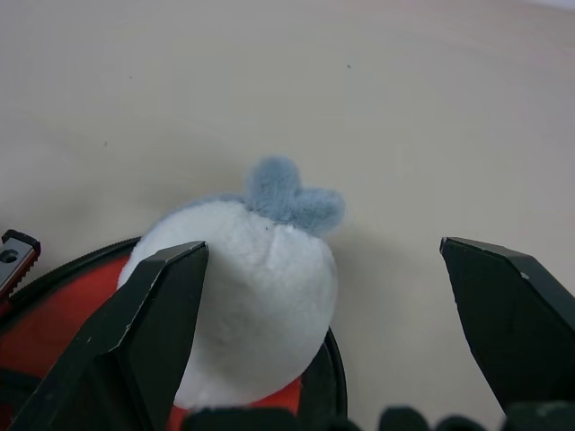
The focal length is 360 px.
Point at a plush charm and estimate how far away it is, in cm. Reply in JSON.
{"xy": [270, 283], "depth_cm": 10.0}
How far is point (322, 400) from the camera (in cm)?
13.9
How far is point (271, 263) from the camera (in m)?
0.101
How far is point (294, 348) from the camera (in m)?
0.104
